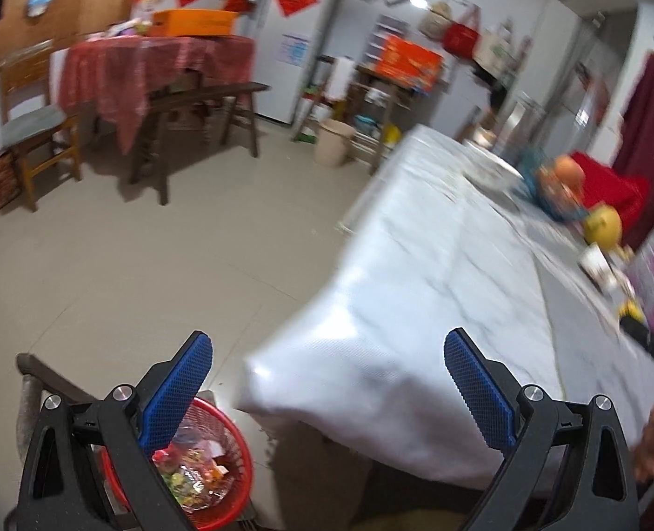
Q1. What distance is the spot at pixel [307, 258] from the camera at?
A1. About 1.24 m

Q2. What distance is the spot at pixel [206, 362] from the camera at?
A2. About 0.11 m

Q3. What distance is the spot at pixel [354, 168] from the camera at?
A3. About 2.07 m

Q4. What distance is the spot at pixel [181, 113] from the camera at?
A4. About 1.72 m

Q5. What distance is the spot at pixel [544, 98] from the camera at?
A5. About 1.53 m

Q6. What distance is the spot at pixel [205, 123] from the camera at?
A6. About 1.71 m

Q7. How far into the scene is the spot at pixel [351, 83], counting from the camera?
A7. About 1.82 m

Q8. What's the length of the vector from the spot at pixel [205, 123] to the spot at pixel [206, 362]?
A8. About 2.08 m

